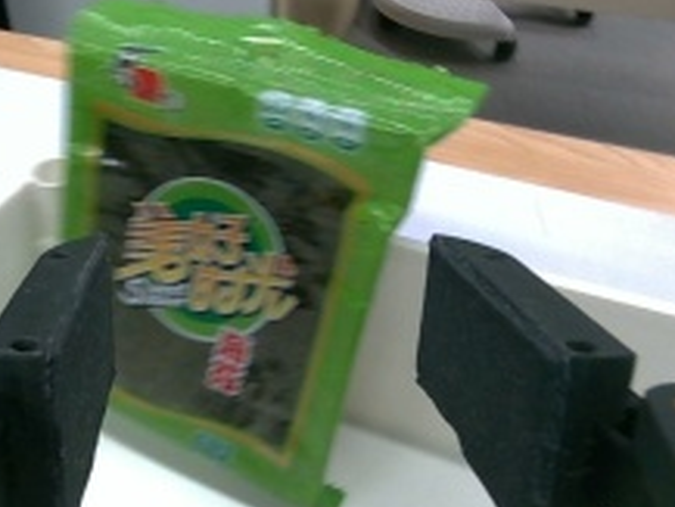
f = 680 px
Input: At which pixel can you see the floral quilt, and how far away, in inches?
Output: This image doesn't seem to have a floral quilt in it.
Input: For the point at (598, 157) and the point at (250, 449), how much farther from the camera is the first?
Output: 8.5 inches
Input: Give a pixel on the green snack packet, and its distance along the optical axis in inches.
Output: (259, 244), 7.5 inches
